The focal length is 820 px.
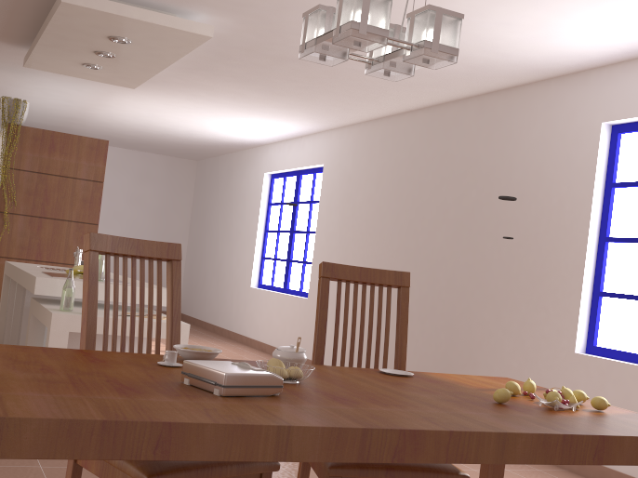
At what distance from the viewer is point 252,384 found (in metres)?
1.78

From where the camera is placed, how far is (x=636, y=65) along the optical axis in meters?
4.94

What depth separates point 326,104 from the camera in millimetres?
7383

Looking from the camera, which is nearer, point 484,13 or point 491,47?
point 484,13

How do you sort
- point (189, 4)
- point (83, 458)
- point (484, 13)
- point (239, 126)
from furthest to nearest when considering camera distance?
point (239, 126) → point (189, 4) → point (484, 13) → point (83, 458)

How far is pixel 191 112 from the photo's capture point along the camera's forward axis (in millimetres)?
8666

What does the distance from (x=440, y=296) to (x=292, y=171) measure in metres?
3.71

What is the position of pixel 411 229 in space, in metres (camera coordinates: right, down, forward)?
(0.78, -0.08, 6.99)

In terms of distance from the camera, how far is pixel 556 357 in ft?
17.1

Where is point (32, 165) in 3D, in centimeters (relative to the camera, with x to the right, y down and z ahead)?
(-260, -66, 748)

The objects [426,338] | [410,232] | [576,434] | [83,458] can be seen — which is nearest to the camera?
[83,458]

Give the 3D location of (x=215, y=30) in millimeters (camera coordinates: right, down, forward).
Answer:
(-675, -1359, 5404)

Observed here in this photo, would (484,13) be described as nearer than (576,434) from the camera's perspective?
No

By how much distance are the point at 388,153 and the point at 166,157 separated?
20.0 ft

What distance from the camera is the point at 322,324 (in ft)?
9.23

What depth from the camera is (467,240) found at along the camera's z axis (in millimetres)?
6244

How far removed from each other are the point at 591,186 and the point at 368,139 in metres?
3.06

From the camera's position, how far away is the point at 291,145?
9.61m

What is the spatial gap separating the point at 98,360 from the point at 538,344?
3892mm

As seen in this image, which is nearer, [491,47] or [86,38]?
[491,47]

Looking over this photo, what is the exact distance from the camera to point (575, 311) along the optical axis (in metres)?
5.13

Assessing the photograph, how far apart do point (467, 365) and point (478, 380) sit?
11.4 ft

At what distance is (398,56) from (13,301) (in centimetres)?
475
